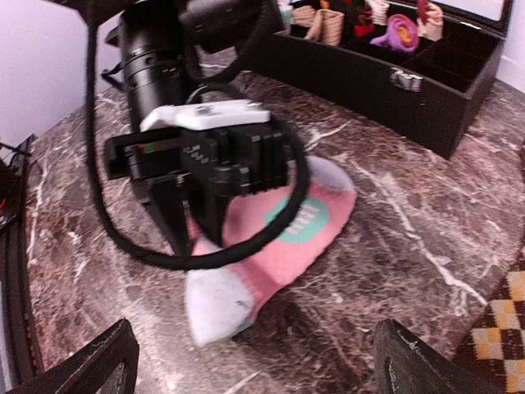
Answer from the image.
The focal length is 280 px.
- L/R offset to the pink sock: 1.6 cm left
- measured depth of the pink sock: 15.0 cm
